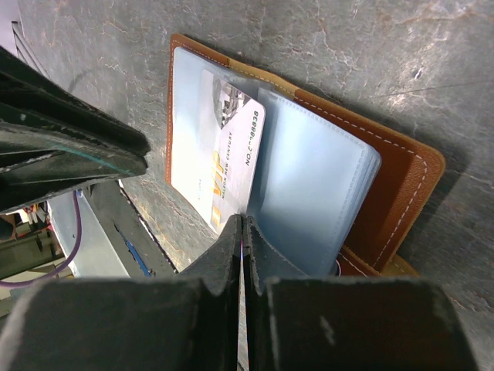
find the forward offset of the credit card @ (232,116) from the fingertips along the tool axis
0.032m
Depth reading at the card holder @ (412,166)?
0.095m
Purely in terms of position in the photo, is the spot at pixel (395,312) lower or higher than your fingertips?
lower
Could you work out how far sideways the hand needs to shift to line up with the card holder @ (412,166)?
right: 0.055m
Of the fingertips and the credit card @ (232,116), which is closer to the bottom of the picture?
the fingertips
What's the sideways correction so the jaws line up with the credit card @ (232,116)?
left: 0.003m
